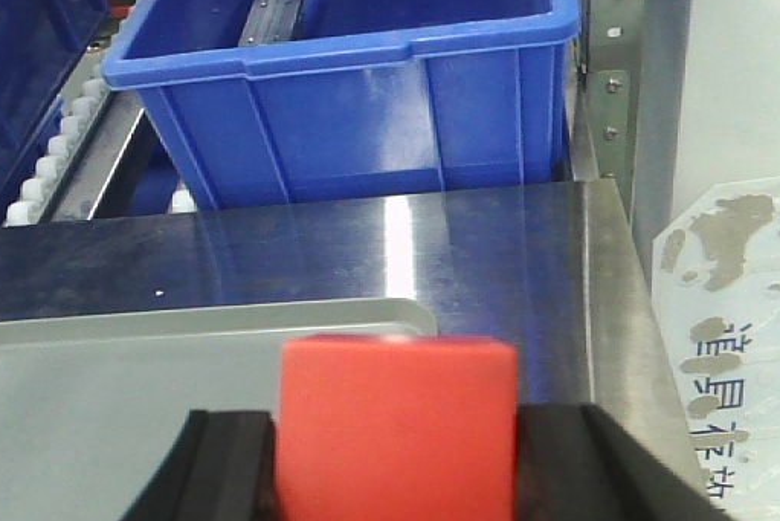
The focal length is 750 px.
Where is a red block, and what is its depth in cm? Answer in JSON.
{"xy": [394, 474], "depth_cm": 10.4}
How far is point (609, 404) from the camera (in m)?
0.412
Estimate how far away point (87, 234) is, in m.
0.632
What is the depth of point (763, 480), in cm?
105.7
